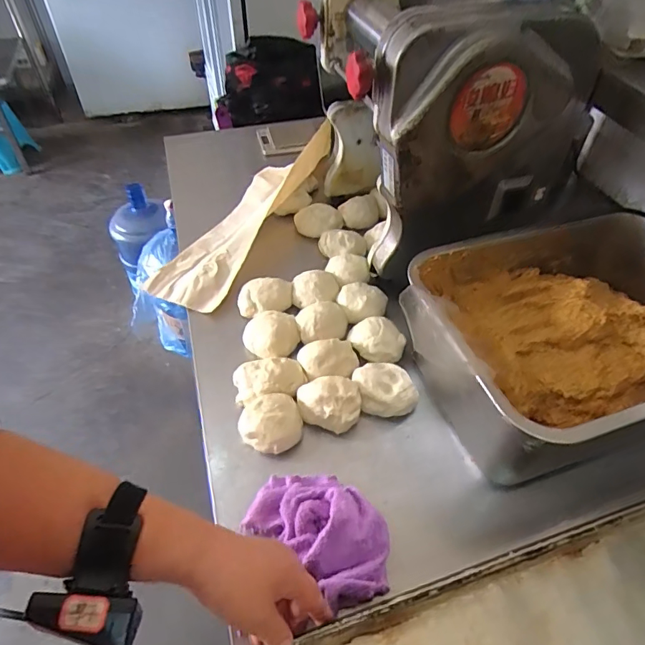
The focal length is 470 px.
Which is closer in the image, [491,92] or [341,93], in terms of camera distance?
[491,92]

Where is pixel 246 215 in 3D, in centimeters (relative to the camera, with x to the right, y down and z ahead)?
(-13.3, -18.7, 82.9)

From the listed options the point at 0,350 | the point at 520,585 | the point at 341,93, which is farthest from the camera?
the point at 0,350

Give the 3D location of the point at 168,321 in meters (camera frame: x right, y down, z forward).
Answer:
(-0.509, -0.003, 1.565)

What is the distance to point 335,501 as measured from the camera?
0.46 m

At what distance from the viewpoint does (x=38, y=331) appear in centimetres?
169.3

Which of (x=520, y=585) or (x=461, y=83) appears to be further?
(x=461, y=83)

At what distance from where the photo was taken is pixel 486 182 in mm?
614

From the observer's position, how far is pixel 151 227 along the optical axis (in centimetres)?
155.7

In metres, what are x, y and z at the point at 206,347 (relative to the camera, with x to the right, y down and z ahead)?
(-0.165, 0.036, 0.674)

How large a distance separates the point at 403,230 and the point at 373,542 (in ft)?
1.28

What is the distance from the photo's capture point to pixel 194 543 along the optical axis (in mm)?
344

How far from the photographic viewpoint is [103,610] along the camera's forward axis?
0.32 meters

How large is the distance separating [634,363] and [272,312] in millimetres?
437

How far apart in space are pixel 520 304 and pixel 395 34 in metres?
0.34

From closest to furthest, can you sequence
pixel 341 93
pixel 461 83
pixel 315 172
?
pixel 461 83 < pixel 341 93 < pixel 315 172

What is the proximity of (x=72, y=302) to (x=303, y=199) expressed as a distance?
1.28 meters

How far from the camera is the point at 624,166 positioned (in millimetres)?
849

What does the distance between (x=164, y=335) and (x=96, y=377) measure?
25.4 centimetres

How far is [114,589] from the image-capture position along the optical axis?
326 millimetres

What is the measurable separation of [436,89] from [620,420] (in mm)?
373

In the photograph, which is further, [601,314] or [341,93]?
[341,93]

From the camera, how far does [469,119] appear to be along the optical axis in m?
0.54
